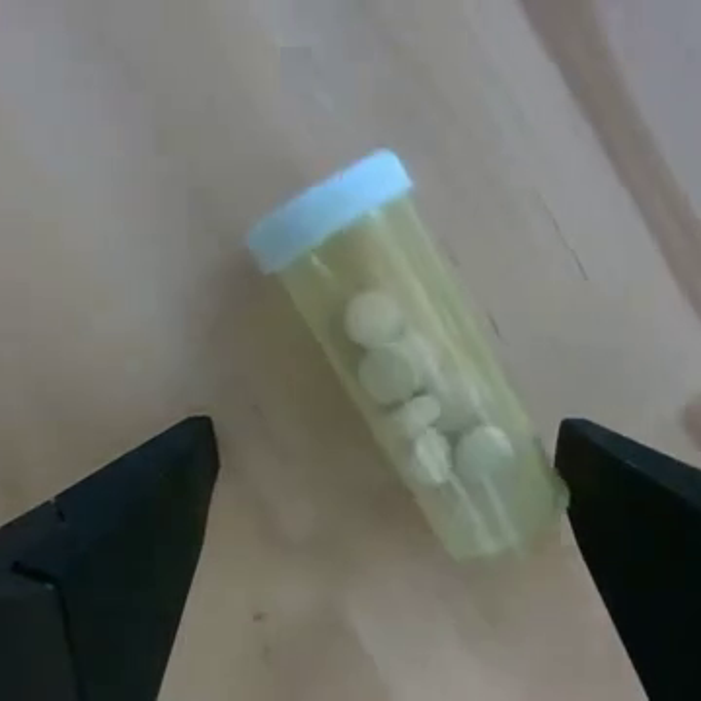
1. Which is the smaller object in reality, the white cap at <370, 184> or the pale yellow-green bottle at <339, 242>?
the white cap
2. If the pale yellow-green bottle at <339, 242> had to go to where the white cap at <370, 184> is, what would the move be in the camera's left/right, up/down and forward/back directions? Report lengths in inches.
right: 0.2 inches, up: 0.3 inches, back: 0.1 inches
